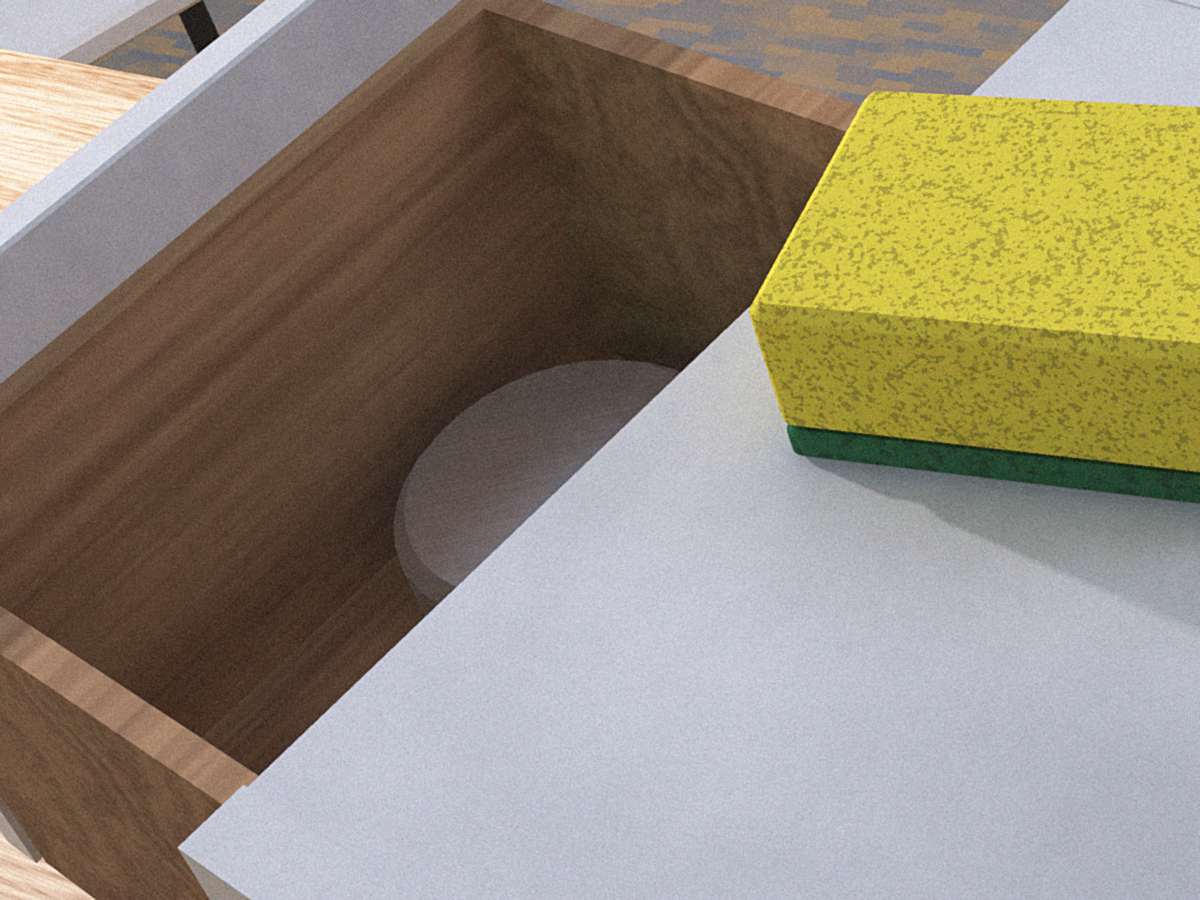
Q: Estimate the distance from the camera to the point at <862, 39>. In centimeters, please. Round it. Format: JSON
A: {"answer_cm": 266}
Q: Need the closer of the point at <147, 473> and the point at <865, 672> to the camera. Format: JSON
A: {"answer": "point at <865, 672>"}
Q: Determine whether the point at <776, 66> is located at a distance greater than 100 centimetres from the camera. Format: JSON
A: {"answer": true}
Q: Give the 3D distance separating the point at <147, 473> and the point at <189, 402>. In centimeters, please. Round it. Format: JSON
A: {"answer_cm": 2}
